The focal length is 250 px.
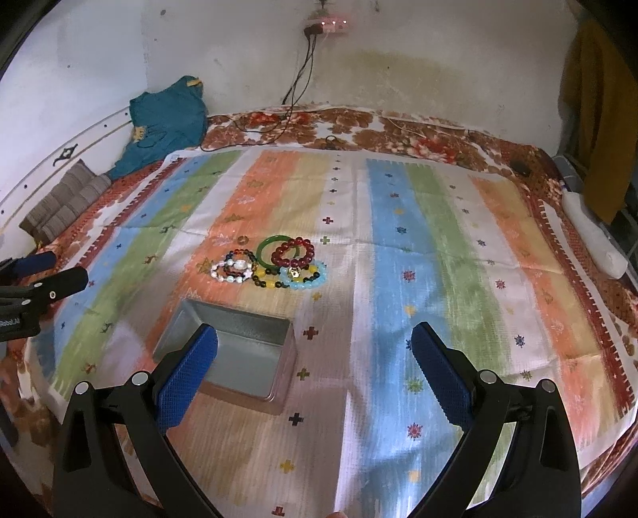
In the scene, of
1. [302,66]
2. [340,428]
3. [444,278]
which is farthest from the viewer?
[302,66]

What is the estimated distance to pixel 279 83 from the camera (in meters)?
0.84

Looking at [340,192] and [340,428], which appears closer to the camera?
[340,428]

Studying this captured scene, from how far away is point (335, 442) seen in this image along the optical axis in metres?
0.20

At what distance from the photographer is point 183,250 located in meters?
0.41

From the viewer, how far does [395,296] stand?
346 mm

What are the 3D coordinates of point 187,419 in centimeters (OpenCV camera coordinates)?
(-15.2, 18.5, 21.1)

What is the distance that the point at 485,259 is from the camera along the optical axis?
1.305 ft

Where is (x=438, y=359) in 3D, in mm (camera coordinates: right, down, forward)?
(47, 39, 83)

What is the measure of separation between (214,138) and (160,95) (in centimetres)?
50.1

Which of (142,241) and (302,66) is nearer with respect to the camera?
(142,241)

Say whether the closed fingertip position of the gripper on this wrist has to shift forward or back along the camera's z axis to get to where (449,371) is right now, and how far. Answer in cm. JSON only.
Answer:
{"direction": "back", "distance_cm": 5.6}

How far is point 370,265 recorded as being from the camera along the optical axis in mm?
384

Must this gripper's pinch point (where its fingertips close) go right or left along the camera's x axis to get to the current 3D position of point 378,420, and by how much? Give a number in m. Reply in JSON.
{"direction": "right", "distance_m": 0.064}

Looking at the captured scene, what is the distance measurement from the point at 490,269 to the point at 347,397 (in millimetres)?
351

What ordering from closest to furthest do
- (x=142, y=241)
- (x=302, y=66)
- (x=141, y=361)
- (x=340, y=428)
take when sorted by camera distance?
(x=340, y=428) → (x=141, y=361) → (x=142, y=241) → (x=302, y=66)

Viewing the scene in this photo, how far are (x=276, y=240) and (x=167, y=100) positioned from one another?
1.05 m

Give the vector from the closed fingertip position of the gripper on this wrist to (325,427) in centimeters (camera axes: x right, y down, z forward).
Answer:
(0.6, 13.9, 8.5)

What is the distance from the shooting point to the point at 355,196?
0.53 m

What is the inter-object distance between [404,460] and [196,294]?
36.2 cm

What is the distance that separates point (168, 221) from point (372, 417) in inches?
20.90

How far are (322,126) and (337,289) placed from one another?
0.72 meters

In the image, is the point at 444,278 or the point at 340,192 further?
the point at 340,192

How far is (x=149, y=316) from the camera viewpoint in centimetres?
30.4

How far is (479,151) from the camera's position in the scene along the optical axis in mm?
712

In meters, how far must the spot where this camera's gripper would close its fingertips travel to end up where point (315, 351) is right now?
0.17

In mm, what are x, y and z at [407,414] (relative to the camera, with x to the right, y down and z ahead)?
(102, 176, 227)
